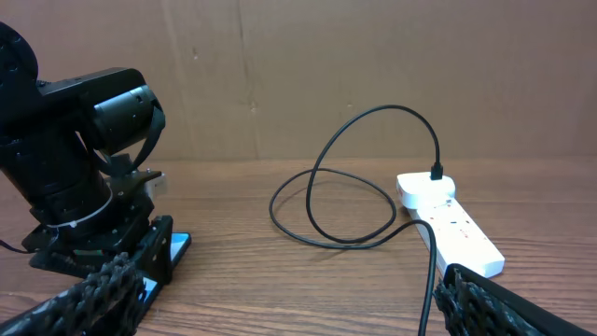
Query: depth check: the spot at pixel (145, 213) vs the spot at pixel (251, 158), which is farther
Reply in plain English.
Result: The spot at pixel (251, 158) is more distant.
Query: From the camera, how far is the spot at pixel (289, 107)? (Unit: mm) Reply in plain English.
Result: Looks like 603 millimetres.
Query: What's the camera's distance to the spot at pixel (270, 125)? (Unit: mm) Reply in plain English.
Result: Depth: 625 millimetres.
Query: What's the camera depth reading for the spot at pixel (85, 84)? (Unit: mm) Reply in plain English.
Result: Around 246 millimetres.
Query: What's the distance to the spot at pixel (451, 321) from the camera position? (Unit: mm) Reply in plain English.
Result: Its depth is about 89 millimetres.
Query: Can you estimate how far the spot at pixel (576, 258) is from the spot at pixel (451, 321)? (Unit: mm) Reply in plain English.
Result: It's about 364 millimetres.
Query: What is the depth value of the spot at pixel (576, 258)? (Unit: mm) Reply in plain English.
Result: I'd say 334 millimetres.
